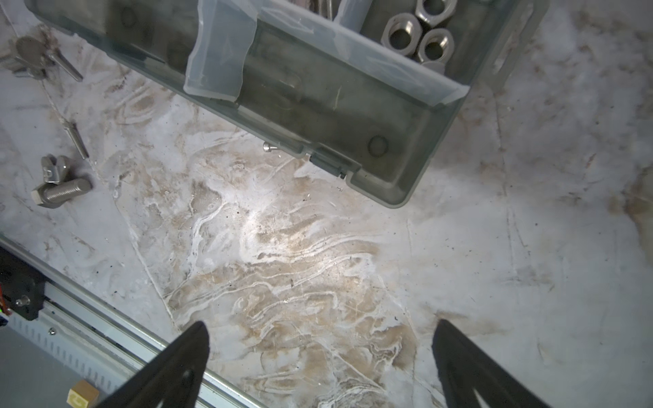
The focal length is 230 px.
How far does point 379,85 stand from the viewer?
0.17 meters

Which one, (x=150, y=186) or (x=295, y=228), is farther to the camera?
(x=150, y=186)

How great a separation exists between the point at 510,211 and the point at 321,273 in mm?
156

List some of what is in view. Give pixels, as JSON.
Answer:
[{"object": "tiny screw", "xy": [270, 147]}]

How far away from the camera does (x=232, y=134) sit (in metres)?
0.20

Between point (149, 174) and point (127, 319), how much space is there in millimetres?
180

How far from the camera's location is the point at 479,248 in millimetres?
179

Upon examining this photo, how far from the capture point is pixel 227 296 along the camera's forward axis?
24.0 centimetres

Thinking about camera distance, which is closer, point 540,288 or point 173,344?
point 173,344

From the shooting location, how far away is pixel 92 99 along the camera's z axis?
0.23m

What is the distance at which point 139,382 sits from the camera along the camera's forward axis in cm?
6.4

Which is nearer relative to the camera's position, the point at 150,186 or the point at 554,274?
the point at 554,274

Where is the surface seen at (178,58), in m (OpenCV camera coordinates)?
(-0.125, -0.117, 0.199)

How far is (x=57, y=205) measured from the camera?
0.25 metres

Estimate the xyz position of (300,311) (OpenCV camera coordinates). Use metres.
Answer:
(-0.021, 0.100, 0.225)

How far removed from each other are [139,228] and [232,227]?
0.11 meters

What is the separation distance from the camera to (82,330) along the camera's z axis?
0.987 feet

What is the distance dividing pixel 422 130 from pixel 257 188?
0.473ft
